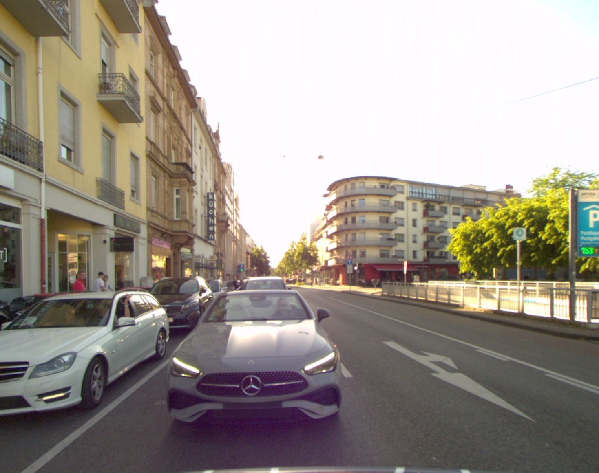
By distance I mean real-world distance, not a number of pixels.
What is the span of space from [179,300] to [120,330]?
17.6ft

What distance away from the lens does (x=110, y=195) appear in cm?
1545

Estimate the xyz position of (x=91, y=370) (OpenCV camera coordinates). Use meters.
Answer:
(-2.62, 1.67, 4.30)

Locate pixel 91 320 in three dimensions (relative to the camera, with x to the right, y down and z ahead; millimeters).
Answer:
(-4001, 1594, 6710)

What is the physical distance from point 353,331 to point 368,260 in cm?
5150

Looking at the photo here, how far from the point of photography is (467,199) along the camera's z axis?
74314 millimetres

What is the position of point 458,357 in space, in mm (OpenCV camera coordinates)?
(3197, 2457, 7499)

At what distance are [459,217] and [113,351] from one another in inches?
2980

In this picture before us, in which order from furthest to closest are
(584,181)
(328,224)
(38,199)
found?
(328,224), (584,181), (38,199)

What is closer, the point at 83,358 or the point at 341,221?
the point at 83,358

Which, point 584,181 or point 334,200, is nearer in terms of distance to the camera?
point 584,181

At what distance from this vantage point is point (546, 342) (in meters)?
9.67

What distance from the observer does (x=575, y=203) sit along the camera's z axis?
1168 centimetres

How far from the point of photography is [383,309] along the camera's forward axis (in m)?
18.3

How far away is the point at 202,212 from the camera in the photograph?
35.1m

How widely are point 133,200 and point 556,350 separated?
56.1ft

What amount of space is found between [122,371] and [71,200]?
9.20 metres

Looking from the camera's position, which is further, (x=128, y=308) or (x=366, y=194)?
(x=366, y=194)

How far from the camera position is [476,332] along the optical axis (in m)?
11.3

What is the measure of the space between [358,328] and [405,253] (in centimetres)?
5674

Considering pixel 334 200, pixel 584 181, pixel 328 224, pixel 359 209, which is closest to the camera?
pixel 584 181

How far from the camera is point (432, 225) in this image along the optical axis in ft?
225

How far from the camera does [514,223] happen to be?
30657 millimetres
